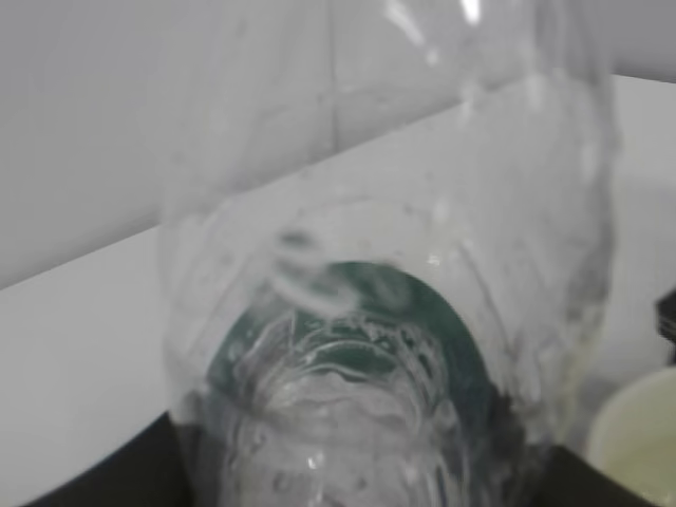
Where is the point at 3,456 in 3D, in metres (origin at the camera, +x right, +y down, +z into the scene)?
(-0.147, 0.095, 0.227)

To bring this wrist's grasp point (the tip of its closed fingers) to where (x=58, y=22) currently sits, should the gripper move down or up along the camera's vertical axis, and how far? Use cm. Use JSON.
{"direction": "up", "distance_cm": 17.6}

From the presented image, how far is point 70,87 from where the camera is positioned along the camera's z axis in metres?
0.366

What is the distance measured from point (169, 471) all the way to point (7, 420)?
224 mm

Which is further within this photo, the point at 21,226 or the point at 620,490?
the point at 21,226

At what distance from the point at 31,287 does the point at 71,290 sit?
2.6 centimetres

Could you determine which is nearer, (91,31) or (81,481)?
(81,481)

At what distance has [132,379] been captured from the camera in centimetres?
27.0

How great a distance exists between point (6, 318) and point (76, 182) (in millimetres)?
123

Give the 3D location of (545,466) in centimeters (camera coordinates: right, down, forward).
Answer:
(3.0, 3.3, 7.6)

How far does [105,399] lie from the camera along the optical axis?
10.13 inches

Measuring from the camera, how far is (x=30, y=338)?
0.294 m

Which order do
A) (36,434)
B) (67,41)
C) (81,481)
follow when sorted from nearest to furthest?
(81,481) → (36,434) → (67,41)

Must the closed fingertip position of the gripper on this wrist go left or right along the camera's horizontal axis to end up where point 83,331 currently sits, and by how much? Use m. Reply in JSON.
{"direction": "left", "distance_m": 0.150}

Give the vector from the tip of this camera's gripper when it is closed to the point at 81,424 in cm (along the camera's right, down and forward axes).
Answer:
(-12.3, 5.4, 12.4)

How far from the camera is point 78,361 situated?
28.0cm

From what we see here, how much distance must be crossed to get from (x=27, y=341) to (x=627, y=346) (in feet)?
1.101

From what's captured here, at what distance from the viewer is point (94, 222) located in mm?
412

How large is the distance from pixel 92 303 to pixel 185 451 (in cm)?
27.9

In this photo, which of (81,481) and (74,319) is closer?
(81,481)

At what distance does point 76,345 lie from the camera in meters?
0.290

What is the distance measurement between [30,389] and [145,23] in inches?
10.09

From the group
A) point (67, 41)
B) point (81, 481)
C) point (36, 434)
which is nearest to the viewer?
point (81, 481)

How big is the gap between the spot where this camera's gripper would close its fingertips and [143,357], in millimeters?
200

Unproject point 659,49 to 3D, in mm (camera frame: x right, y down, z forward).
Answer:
(328, -196, 539)

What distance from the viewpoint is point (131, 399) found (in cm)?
25.8

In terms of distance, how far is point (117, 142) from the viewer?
0.400 m
